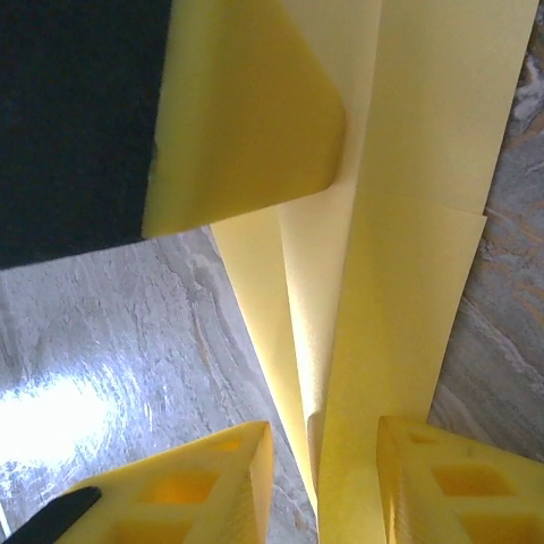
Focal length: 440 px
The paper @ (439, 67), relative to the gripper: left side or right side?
right
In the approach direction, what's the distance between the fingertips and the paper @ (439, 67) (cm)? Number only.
3.0
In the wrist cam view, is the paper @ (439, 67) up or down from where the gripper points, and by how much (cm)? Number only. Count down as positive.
-7.1
